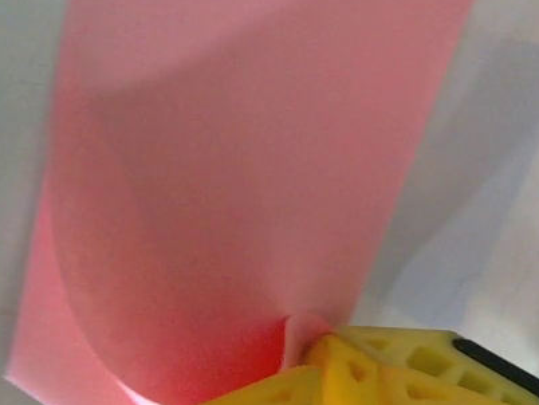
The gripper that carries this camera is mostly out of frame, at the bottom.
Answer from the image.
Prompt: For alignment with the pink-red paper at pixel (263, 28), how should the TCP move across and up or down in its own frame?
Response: left 0.6 in and up 2.3 in

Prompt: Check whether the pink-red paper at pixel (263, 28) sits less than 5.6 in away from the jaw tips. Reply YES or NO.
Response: YES

